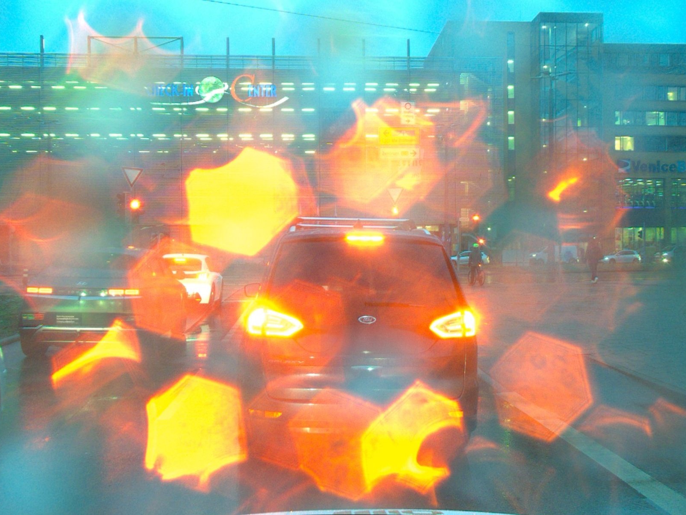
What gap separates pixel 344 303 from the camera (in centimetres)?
470

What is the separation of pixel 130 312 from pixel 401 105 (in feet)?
62.9

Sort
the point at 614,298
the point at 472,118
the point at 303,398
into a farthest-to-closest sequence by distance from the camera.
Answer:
the point at 472,118 > the point at 614,298 > the point at 303,398

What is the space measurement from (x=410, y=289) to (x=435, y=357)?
1.55 feet

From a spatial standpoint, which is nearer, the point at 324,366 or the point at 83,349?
the point at 324,366

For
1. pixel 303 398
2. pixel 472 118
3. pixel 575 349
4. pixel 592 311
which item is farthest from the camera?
pixel 472 118

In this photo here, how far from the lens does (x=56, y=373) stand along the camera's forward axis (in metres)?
9.51

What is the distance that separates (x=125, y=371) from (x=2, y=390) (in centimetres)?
470

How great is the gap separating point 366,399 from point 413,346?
459 mm

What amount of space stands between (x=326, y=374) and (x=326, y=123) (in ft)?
75.8

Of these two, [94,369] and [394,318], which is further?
[94,369]

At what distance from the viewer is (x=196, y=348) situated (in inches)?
696

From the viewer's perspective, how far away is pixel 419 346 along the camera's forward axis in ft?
15.4

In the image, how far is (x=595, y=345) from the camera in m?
10.8

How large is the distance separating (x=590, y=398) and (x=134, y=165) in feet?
70.1

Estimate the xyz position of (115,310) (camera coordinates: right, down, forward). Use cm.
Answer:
(-319, 70, 977)

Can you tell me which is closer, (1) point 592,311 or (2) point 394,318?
(2) point 394,318

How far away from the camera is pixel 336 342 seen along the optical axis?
4587 mm

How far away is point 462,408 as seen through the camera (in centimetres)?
472

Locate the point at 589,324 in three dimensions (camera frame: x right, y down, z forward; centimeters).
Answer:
(474, 123, 1322)

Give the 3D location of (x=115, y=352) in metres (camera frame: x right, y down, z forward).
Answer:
(-3.19, 1.27, 9.77)

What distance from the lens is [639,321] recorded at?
1347 cm

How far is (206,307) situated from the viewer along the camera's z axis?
17817 mm
